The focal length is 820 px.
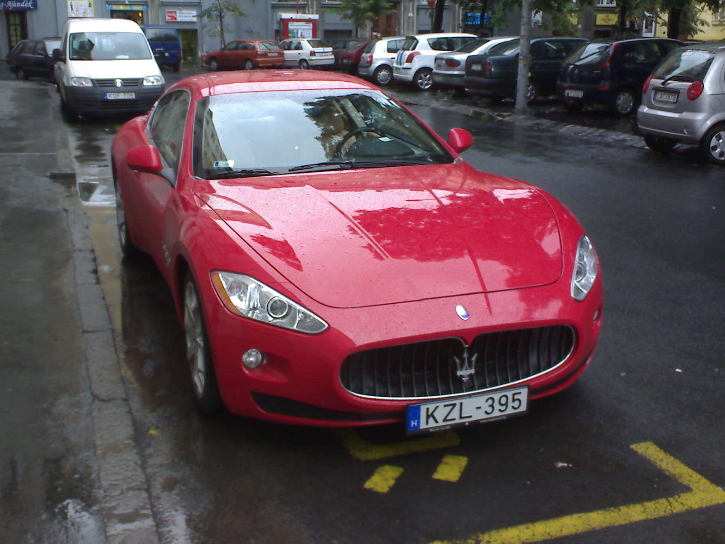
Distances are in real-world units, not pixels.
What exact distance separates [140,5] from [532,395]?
4931 centimetres

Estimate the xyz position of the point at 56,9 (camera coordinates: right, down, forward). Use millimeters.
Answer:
(-17101, -14670, 45688)

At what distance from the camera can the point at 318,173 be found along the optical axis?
4.33 metres

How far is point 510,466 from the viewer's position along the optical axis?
3295 millimetres

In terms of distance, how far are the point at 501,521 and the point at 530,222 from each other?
1.40 metres

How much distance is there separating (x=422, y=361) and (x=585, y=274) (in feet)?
2.96

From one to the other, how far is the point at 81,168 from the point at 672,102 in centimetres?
785

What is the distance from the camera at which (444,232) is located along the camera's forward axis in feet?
11.6

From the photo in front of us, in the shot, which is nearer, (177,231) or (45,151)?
(177,231)

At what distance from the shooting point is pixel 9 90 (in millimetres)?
22750

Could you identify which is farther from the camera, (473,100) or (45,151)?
(473,100)

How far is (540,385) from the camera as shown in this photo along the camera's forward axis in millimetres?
3312

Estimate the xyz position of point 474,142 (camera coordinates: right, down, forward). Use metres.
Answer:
(1.84, -2.13, 13.44)

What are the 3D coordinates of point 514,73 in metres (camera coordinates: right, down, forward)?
(3.58, -4.68, 19.31)

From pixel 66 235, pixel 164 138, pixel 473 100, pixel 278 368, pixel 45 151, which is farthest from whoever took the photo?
pixel 473 100

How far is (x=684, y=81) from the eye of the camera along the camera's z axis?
11.0m

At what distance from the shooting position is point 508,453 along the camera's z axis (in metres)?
3.40

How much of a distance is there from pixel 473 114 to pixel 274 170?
1408cm

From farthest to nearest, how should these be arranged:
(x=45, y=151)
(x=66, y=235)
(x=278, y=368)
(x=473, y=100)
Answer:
(x=473, y=100) → (x=45, y=151) → (x=66, y=235) → (x=278, y=368)

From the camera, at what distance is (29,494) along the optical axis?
3090 mm

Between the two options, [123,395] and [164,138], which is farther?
[164,138]

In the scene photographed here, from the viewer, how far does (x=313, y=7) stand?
165ft

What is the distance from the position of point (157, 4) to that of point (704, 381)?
48.8 meters
